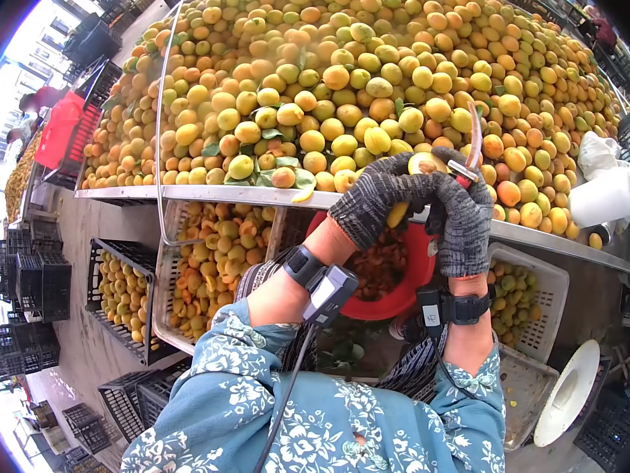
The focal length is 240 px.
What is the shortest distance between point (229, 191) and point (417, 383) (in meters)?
0.45

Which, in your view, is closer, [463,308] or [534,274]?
[463,308]

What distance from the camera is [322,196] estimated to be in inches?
14.18

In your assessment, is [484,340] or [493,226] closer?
[484,340]

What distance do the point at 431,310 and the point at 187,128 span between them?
52.8 cm

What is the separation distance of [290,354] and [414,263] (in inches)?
16.47

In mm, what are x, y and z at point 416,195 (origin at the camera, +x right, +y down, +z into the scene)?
(106, -44, 236)

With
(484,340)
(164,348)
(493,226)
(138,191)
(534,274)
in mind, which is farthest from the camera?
(164,348)

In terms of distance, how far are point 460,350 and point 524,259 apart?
0.44 metres

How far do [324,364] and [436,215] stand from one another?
67.0 cm

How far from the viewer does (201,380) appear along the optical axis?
0.633ft

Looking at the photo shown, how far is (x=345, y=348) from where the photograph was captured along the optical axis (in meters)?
0.74

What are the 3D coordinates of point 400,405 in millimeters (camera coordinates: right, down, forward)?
(120, 234, 262)

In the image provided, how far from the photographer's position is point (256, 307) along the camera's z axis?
28.1 centimetres

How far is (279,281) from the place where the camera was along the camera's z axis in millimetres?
287

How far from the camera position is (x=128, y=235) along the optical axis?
97.2cm

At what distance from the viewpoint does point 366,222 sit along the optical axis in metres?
0.25

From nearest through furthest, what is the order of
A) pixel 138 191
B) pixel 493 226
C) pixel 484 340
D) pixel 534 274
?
pixel 484 340
pixel 493 226
pixel 138 191
pixel 534 274

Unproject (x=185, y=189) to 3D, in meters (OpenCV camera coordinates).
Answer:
(-0.240, -0.090, 0.400)

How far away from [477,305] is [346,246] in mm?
171

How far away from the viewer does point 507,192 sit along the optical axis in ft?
1.05

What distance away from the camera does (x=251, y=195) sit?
1.223 feet

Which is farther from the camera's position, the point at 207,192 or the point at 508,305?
the point at 508,305
